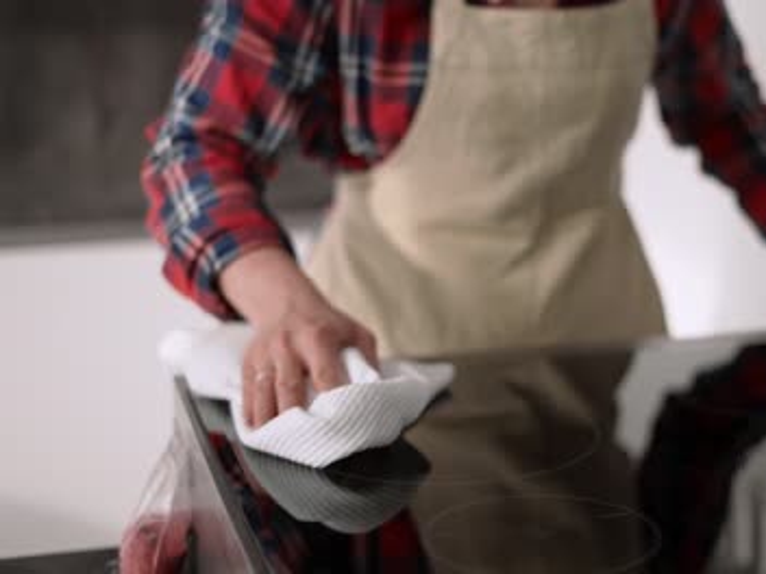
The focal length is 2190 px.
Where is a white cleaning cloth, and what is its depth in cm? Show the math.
Position in the image: (323, 412)
Opposite edges: (162, 357), (418, 416)
Apparent span = sqrt((418 - 162)^2 + (416 - 357)^2) = 263 px
Actual span ≈ 19.8 cm
Distance = focal length * actual span / apparent span = 2190 * 19.8 / 263 = 164.9 cm
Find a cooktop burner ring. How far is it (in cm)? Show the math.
Position in the image: (486, 481)
Opposite edges: (334, 477), (603, 446)
Apparent span = sqrt((603 - 334)^2 + (477 - 446)^2) = 271 px
Actual span ≈ 21.1 cm
Distance = focal length * actual span / apparent span = 2190 * 21.1 / 271 = 170.5 cm
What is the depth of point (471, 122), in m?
2.04
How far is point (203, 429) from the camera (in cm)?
172.2
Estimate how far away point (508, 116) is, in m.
2.05
